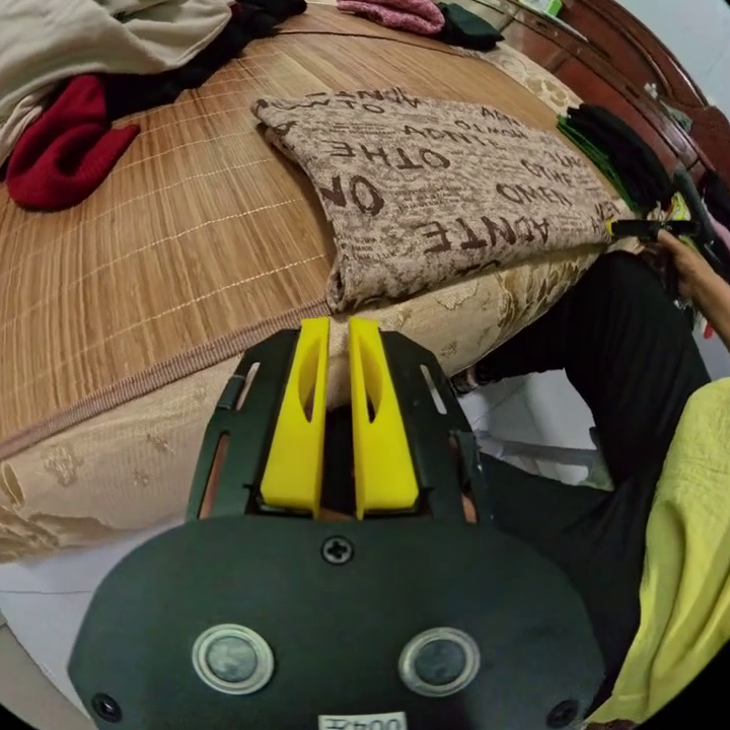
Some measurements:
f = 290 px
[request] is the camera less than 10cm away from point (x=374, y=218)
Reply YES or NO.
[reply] NO
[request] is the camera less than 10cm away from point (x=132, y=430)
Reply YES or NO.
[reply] NO
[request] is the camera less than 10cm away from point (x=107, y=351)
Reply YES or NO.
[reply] NO
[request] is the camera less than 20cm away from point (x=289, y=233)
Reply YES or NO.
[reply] NO
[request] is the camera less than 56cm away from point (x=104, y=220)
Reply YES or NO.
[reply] YES
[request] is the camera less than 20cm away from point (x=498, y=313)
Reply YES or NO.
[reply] NO
